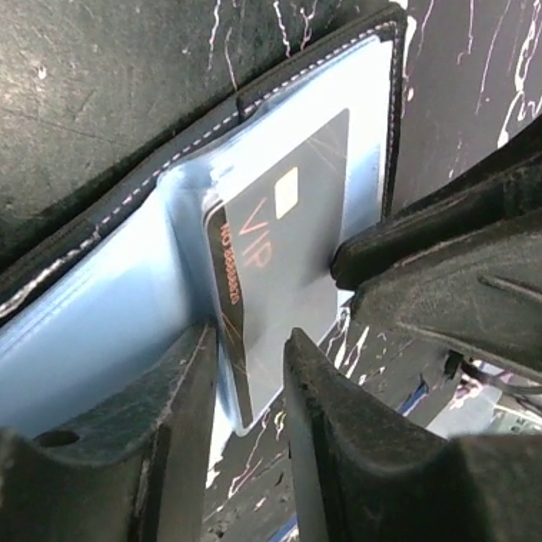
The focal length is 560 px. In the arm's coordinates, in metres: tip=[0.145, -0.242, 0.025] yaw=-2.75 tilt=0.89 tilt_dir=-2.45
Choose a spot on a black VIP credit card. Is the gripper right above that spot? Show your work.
Black VIP credit card: pixel (275, 233)
Spot straight below the gripper: (245, 336)
Offset right in the image ≈ 0.011 m
Offset up in the image ≈ 0.027 m
Image right, in the arm's axes = (cos(yaw), sin(yaw)) = (cos(-2.75), sin(-2.75)) = (-0.924, -0.382)
Image up, in the arm's axes = (-sin(yaw), cos(yaw)) = (0.382, -0.924)
Move = offset right * image right + offset up * image up = 0.011 * (-0.924, -0.382) + 0.027 * (0.382, -0.924) = (0.000, -0.029) m
Target = tip + move = (0.145, -0.242) + (0.000, -0.029) = (0.145, -0.271) m
Length of the move = sqrt(0.000^2 + (-0.029)^2) = 0.029 m
Lined up (within 0.02 m)? 0.029 >= 0.02, so no
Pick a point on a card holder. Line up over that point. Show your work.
Card holder: pixel (116, 220)
Spot straight below the gripper: (245, 336)
Offset right in the image ≈ -0.028 m
Offset up in the image ≈ 0.046 m
Image right, in the arm's axes = (cos(yaw), sin(yaw)) = (cos(-2.75), sin(-2.75)) = (-0.924, -0.382)
Image up, in the arm's axes = (-sin(yaw), cos(yaw)) = (0.382, -0.924)
Move = offset right * image right + offset up * image up = -0.028 * (-0.924, -0.382) + 0.046 * (0.382, -0.924) = (0.043, -0.032) m
Target = tip + move = (0.145, -0.242) + (0.043, -0.032) = (0.188, -0.274) m
Length of the move = sqrt(0.043^2 + (-0.032)^2) = 0.054 m
Lined up before moving (within 0.02 m)? 0.054 >= 0.02, so no
